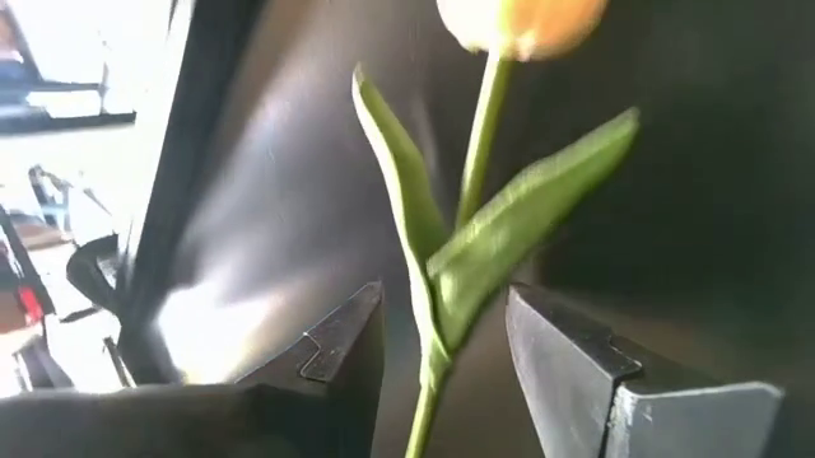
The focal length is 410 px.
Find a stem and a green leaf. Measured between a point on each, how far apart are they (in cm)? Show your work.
Stem: pixel (497, 71), depth ~ 9.8 cm
Green leaf: pixel (474, 262), depth ~ 10.8 cm
Difference across the image ~ 4.6 cm
Depth difference = 10.8 - 9.8 = 1.0 cm
Distance = sqrt(difference across the image**2 + depth difference**2) = sqrt(4.6**2 + 1.0**2) = 4.7 cm
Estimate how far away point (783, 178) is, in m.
0.077
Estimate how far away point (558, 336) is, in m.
0.076
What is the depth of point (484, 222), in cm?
10.2
